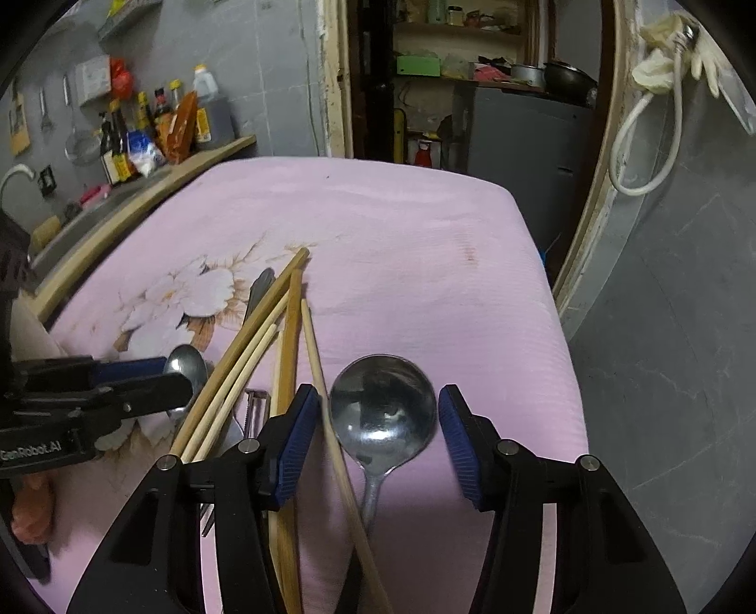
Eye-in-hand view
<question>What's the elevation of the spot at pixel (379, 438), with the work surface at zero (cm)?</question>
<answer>2</answer>
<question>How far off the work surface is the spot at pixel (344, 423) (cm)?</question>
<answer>2</answer>
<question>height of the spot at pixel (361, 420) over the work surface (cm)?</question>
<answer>2</answer>
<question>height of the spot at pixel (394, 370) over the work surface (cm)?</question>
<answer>3</answer>
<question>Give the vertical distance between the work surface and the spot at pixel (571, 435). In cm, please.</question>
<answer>0</answer>
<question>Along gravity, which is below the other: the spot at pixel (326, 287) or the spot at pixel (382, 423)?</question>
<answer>spot at pixel (326, 287)</answer>
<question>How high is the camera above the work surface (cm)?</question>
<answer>12</answer>
